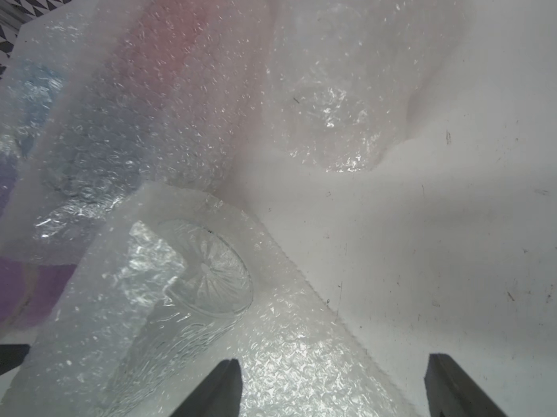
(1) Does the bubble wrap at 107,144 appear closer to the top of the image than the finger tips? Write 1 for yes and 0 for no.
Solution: 1
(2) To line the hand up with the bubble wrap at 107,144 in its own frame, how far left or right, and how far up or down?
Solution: 0.157 metres left / 0.043 metres up
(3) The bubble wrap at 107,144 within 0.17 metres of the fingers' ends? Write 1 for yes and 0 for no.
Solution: 0
